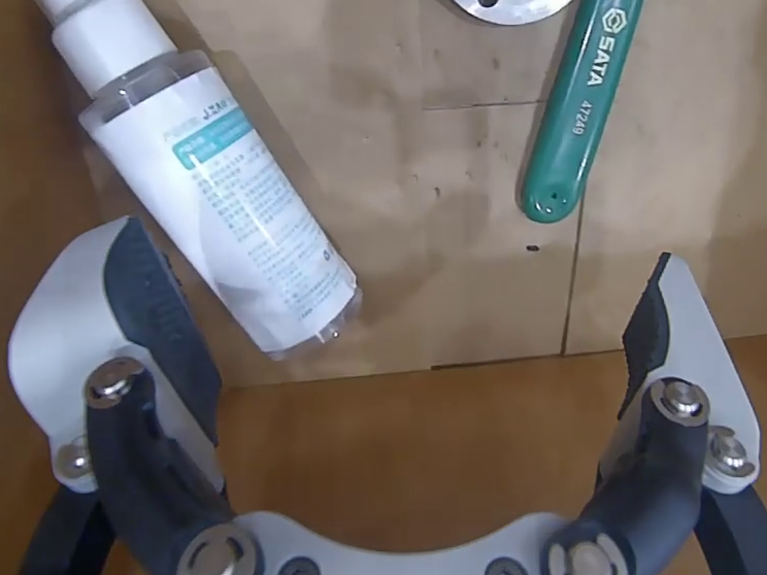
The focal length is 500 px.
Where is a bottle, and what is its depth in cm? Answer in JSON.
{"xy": [162, 114], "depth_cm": 11.8}
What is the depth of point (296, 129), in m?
0.169
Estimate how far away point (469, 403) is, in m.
0.198
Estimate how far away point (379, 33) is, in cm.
15.9
